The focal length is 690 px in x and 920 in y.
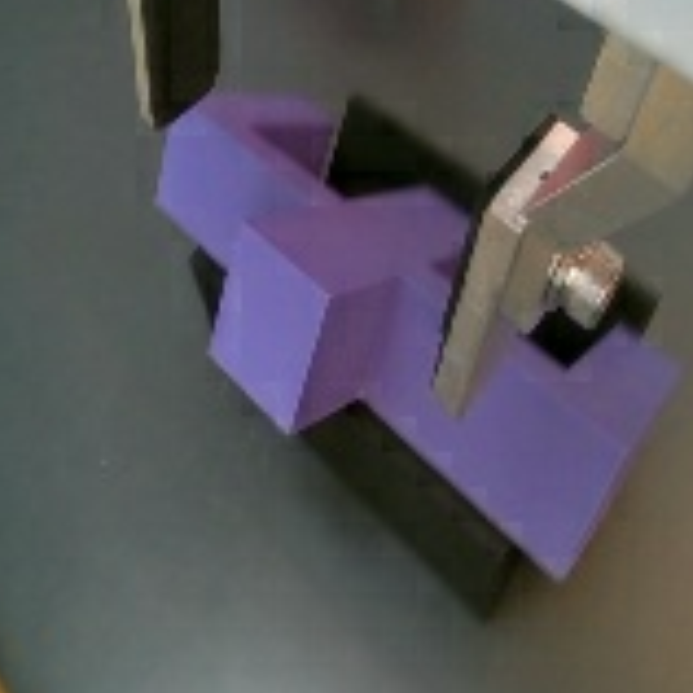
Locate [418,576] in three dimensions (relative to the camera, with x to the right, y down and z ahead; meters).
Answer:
(0.023, 0.056, 0.227)

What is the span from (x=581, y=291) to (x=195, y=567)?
15.3 centimetres

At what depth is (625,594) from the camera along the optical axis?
0.727 ft

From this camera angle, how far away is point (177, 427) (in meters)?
0.26

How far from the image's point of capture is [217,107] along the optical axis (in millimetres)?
225

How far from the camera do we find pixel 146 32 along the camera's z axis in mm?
148

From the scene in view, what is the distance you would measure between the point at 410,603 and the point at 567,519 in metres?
0.07

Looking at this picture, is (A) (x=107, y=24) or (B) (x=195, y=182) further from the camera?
(A) (x=107, y=24)

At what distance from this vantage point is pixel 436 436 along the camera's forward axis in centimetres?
18.7

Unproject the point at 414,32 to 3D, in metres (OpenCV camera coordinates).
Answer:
(0.031, -0.111, 0.331)

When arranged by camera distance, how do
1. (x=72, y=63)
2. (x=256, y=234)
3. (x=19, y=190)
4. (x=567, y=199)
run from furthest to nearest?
(x=72, y=63), (x=19, y=190), (x=256, y=234), (x=567, y=199)

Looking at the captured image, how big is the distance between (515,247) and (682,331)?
6.82 inches

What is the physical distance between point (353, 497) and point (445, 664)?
1.98 inches

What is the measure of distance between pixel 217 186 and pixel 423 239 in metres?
0.07

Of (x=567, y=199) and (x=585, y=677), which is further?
(x=585, y=677)

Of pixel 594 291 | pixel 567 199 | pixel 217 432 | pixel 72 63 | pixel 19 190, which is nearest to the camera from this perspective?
pixel 567 199

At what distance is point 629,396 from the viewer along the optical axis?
18.6 cm

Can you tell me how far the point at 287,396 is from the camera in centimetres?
17.0

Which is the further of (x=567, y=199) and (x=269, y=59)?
(x=269, y=59)

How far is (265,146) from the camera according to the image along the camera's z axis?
0.715 ft

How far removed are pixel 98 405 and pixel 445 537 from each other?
0.466 ft

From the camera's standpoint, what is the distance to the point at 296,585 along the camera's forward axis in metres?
0.23

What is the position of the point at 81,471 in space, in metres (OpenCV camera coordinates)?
(-0.101, 0.036, 0.251)
